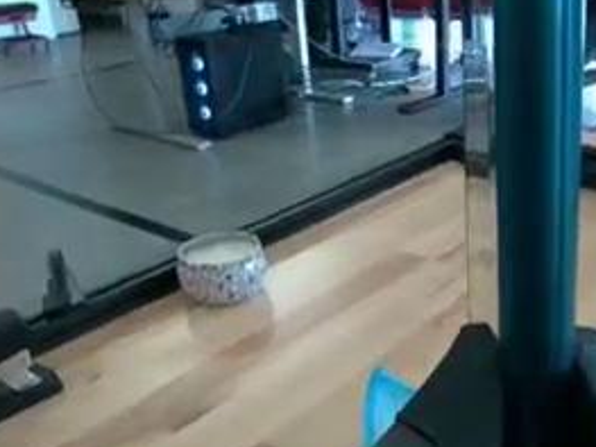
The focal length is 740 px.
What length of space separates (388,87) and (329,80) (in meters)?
0.370

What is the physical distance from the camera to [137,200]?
3306 mm

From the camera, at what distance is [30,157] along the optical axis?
13.069 ft

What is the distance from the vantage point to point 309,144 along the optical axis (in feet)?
12.526

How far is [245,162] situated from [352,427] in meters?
3.237

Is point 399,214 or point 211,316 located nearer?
point 211,316

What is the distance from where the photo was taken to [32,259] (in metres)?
2.849

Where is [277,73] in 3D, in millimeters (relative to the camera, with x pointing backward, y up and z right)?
(-4225, 829, -91)

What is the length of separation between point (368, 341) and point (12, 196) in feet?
10.652

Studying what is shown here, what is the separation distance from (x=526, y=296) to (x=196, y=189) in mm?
3313

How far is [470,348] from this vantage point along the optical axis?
9.2 centimetres

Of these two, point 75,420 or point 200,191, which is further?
point 200,191

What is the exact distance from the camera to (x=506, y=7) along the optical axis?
0.075 m

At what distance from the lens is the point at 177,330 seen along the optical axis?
0.567m

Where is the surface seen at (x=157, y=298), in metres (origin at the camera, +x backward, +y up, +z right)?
(-0.615, -0.059, -0.106)

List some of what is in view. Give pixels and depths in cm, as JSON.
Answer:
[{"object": "tablet", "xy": [533, 96], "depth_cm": 7.6}]

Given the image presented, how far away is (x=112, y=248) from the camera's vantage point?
2886 millimetres
